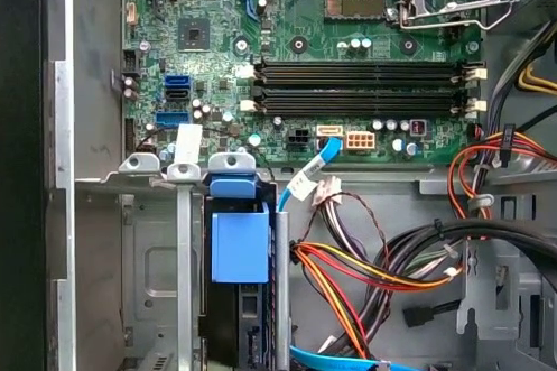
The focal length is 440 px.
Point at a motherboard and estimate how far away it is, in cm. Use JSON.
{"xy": [269, 44], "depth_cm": 31.0}
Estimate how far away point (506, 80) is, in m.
0.298
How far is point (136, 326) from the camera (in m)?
0.328
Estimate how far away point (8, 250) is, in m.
0.153
